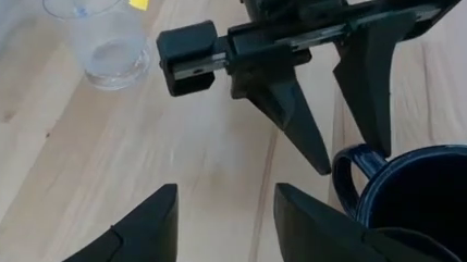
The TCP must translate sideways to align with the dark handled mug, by 4.9 in right.
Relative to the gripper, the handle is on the right.
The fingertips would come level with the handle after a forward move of 3.3 in.
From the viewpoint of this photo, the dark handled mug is 7.1 in away.
